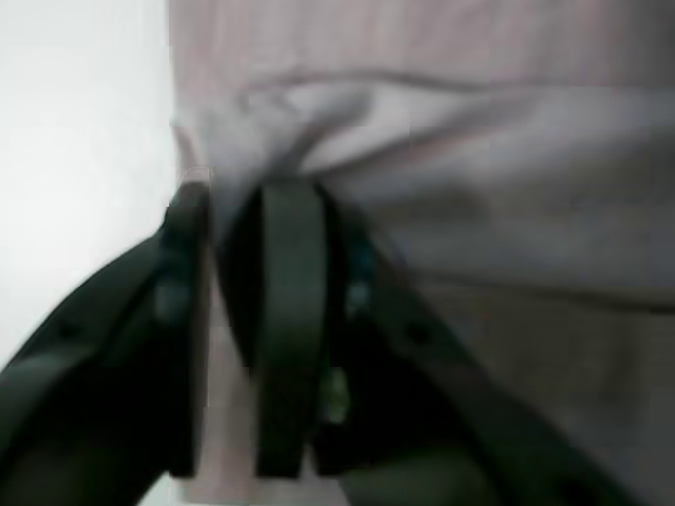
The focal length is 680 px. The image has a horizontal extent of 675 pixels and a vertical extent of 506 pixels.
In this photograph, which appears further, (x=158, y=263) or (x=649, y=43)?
(x=649, y=43)

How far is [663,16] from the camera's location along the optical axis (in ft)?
0.51

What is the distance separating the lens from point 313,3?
0.15m

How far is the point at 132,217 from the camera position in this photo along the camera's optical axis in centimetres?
16.4

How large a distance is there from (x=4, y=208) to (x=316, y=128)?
83 mm

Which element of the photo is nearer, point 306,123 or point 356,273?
point 356,273

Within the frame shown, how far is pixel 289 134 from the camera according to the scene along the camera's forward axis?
13.9cm

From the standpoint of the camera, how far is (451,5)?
146mm

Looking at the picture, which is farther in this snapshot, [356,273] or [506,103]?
[506,103]

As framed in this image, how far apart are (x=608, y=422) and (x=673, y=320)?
1.03 inches

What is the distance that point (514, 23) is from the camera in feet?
0.48

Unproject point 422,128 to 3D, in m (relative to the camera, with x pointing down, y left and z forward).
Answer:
(-0.025, -0.017, 0.142)

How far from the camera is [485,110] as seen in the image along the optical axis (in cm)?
14.3

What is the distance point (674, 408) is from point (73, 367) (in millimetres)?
135

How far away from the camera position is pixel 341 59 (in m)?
0.14

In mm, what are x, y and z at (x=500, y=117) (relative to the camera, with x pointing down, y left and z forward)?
(-28, -32, 143)

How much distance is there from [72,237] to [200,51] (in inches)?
2.20
